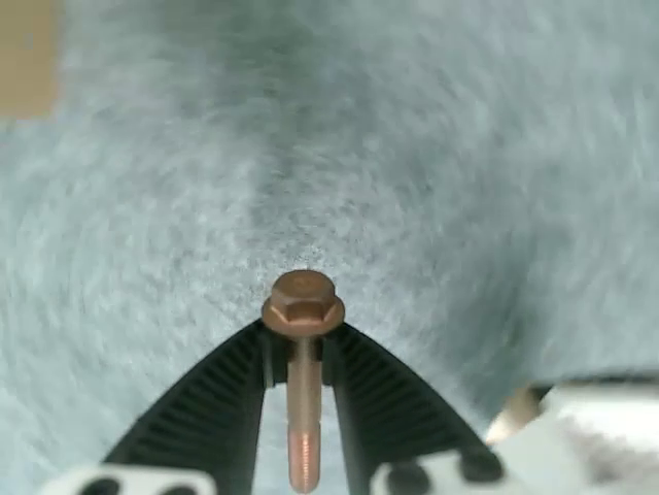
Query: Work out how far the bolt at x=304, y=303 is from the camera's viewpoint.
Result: 115 millimetres
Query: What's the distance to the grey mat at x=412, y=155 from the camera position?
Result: 207 millimetres
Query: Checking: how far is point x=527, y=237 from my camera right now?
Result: 213 millimetres
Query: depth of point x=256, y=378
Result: 107 millimetres
